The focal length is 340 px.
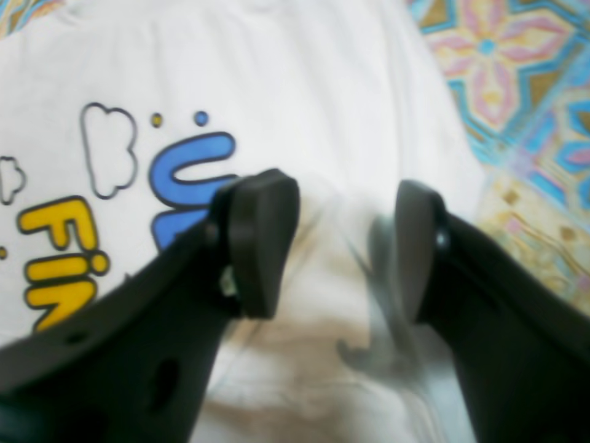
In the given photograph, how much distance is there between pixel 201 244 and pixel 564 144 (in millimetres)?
190

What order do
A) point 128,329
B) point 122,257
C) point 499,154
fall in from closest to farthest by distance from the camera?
point 128,329
point 499,154
point 122,257

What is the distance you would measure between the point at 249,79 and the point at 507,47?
6.08 inches

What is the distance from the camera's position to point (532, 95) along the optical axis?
169 mm

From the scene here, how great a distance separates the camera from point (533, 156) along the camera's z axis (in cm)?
17.0

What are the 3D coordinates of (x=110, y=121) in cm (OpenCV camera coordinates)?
(-12.9, -7.1, 25.6)

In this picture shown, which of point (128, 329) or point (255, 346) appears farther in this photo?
point (255, 346)

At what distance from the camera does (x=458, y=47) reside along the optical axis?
7.14 inches

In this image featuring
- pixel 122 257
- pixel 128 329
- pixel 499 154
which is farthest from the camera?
pixel 122 257

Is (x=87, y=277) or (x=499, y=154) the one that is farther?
(x=87, y=277)

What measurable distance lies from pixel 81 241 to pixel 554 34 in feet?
1.095

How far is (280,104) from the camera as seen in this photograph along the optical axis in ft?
0.712

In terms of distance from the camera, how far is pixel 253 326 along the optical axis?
0.740 ft

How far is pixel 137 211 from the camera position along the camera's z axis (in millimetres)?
252

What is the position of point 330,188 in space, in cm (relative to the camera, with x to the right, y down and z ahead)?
(2.3, -2.0, 20.9)

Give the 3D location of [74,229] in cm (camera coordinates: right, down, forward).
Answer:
(-16.2, 0.6, 27.0)

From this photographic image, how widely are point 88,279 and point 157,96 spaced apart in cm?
14.3

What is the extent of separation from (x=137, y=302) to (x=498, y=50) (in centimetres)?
20.9

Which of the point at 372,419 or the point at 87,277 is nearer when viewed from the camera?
the point at 372,419

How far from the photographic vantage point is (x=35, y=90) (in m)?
0.276

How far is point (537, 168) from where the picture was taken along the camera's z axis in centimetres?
16.9

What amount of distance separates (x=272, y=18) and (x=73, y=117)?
0.538 ft

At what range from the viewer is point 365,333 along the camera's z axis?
0.666 feet
